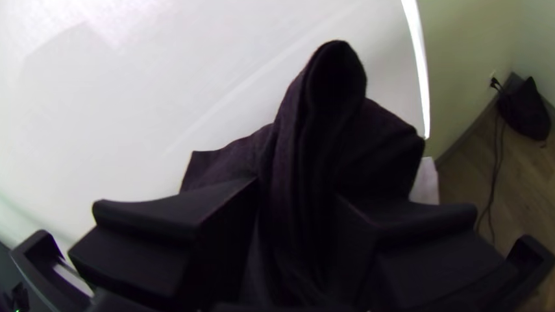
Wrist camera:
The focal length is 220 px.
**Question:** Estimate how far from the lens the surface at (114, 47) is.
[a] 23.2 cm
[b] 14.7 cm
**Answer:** [a]

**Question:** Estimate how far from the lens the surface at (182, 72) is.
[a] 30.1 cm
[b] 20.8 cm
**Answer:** [a]

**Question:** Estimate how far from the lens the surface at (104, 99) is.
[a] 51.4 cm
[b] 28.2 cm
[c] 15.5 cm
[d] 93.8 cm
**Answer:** [b]

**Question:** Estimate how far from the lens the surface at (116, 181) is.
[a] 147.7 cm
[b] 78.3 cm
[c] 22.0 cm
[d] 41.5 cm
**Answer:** [d]

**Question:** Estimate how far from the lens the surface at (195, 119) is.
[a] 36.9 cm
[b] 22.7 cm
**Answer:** [a]

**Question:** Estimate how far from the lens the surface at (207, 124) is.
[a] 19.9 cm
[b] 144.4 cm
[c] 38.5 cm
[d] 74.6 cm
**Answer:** [c]

